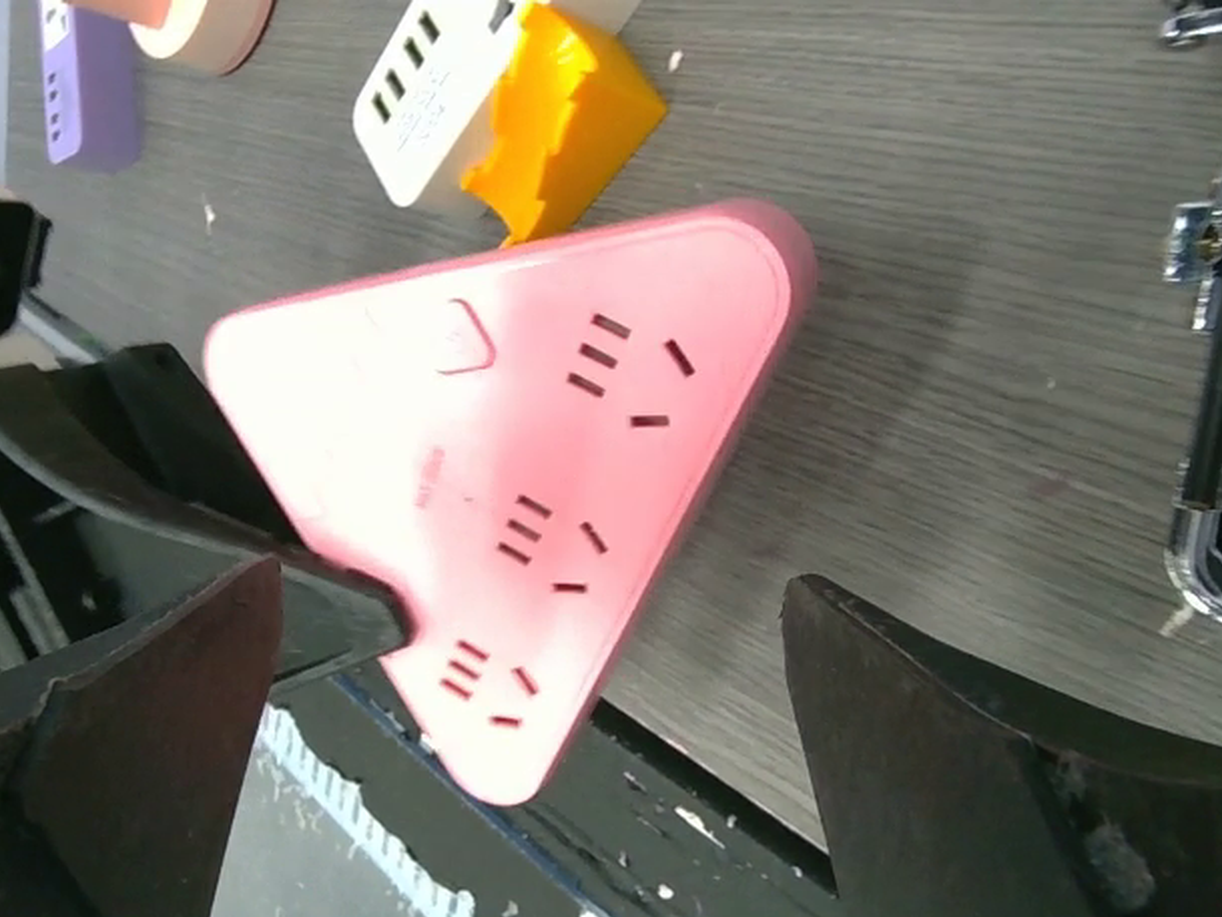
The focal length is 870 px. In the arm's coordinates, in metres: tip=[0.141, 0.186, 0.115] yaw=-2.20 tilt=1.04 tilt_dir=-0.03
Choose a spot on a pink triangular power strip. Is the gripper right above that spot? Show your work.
Pink triangular power strip: pixel (486, 406)
Spot straight below the gripper: (650, 557)
Offset right in the image ≈ -0.027 m
Offset up in the image ≈ 0.030 m
Image right, in the arm's axes = (cos(yaw), sin(yaw)) = (cos(-2.20), sin(-2.20)) = (-0.589, -0.808)
Image up, in the arm's axes = (-sin(yaw), cos(yaw)) = (0.808, -0.589)
Move = offset right × image right + offset up × image up = -0.027 × (-0.589, -0.808) + 0.030 × (0.808, -0.589) = (0.040, 0.004) m
New position = tip + move = (0.141, 0.186) + (0.040, 0.004) = (0.181, 0.190) m
Distance to move = √(0.040² + 0.004²) = 0.040 m
Lined up (within 0.02 m)? 0.040 ≥ 0.02, so no
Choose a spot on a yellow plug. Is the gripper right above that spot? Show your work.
Yellow plug: pixel (580, 109)
Spot straight below the gripper: (650, 557)
Offset right in the image ≈ -0.057 m
Offset up in the image ≈ 0.109 m
Image right, in the arm's axes = (cos(yaw), sin(yaw)) = (cos(-2.20), sin(-2.20)) = (-0.589, -0.808)
Image up, in the arm's axes = (-sin(yaw), cos(yaw)) = (0.808, -0.589)
Move = offset right × image right + offset up × image up = -0.057 × (-0.589, -0.808) + 0.109 × (0.808, -0.589) = (0.122, -0.018) m
New position = tip + move = (0.141, 0.186) + (0.122, -0.018) = (0.263, 0.168) m
Distance to move = √(0.122² + (-0.018)²) = 0.123 m
Lined up (within 0.02 m)? 0.123 ≥ 0.02, so no
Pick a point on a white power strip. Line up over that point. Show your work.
White power strip: pixel (420, 109)
Spot straight below the gripper: (650, 557)
Offset right in the image ≈ -0.121 m
Offset up in the image ≈ 0.122 m
Image right, in the arm's axes = (cos(yaw), sin(yaw)) = (cos(-2.20), sin(-2.20)) = (-0.589, -0.808)
Image up, in the arm's axes = (-sin(yaw), cos(yaw)) = (0.808, -0.589)
Move = offset right × image right + offset up × image up = -0.121 × (-0.589, -0.808) + 0.122 × (0.808, -0.589) = (0.170, 0.026) m
New position = tip + move = (0.141, 0.186) + (0.170, 0.026) = (0.311, 0.212) m
Distance to move = √(0.170² + 0.026²) = 0.172 m
Already lined up (within 0.02 m)? 0.172 ≥ 0.02, so no
